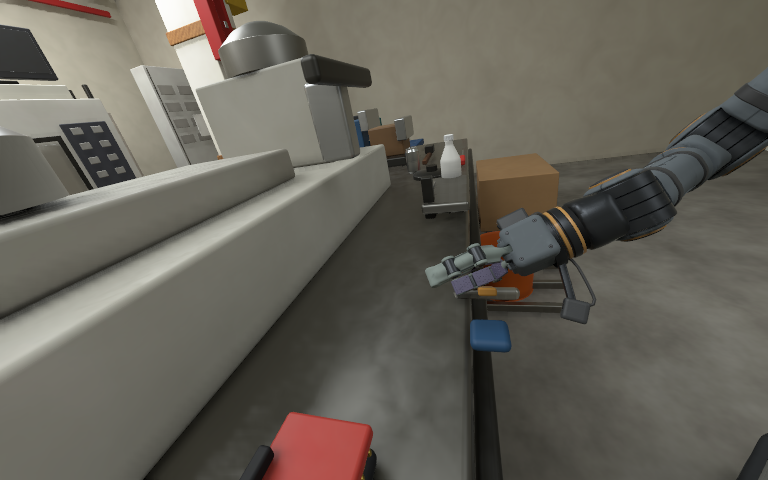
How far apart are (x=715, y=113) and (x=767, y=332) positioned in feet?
4.969

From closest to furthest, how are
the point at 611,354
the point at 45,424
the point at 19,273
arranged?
the point at 45,424, the point at 19,273, the point at 611,354

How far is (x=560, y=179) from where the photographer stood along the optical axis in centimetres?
347.0

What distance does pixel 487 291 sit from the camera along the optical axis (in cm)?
37.2

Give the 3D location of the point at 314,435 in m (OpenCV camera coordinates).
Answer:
(-0.060, 0.169, 0.240)

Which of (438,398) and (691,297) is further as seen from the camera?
(691,297)

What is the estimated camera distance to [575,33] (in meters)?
3.427

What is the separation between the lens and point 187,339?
0.338 m

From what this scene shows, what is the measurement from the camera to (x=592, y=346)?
129.6cm

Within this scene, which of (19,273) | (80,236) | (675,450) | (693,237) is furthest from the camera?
(693,237)

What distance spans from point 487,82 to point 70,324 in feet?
15.151

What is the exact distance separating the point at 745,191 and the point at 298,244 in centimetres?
372.7

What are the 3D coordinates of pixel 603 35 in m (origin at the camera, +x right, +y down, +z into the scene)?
(2.661, -2.479, 3.372)

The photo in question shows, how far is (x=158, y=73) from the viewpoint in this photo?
3.825 m

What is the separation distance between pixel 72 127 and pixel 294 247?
3.415 metres

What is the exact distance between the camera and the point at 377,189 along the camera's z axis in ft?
3.435

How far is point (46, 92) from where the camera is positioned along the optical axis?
7.965 feet

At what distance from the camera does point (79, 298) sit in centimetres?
29.7

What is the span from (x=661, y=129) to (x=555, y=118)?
50.49 inches

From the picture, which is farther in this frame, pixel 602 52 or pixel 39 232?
pixel 602 52

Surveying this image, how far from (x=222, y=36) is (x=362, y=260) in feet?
11.434

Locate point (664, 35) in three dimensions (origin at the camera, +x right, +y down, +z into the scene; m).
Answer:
(3.268, -2.383, 3.241)

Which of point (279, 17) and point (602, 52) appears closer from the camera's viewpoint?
point (602, 52)
